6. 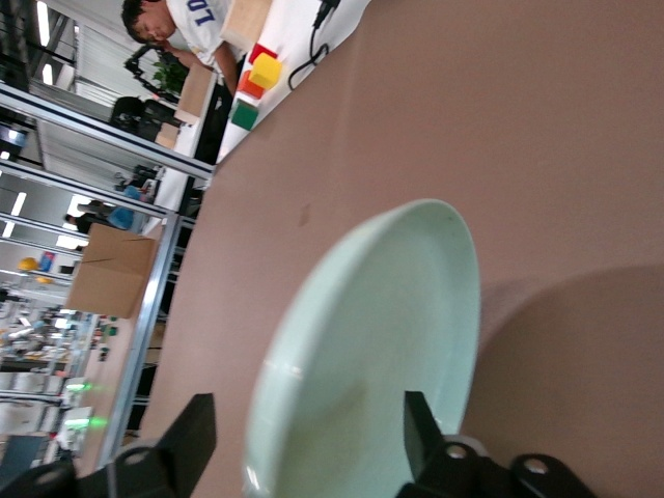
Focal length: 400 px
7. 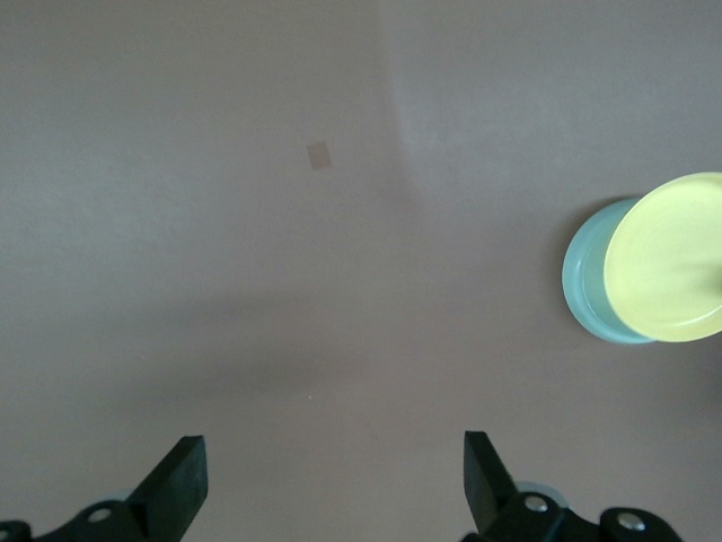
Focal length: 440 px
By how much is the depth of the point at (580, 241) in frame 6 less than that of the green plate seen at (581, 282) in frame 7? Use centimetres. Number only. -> 29.1
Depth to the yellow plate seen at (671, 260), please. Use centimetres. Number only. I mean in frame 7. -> 45.3
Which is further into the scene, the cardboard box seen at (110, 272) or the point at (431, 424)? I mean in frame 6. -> cardboard box seen at (110, 272)
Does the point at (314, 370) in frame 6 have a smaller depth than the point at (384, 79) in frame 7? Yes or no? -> yes
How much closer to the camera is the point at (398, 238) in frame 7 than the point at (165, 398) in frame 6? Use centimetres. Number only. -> 33.2
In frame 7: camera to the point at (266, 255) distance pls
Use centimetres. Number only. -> 54.1
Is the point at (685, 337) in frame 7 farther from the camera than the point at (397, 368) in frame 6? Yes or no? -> yes
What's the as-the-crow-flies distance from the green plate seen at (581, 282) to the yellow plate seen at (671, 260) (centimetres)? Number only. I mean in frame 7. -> 9.2
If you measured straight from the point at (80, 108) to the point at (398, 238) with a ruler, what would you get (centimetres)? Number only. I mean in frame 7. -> 41.2
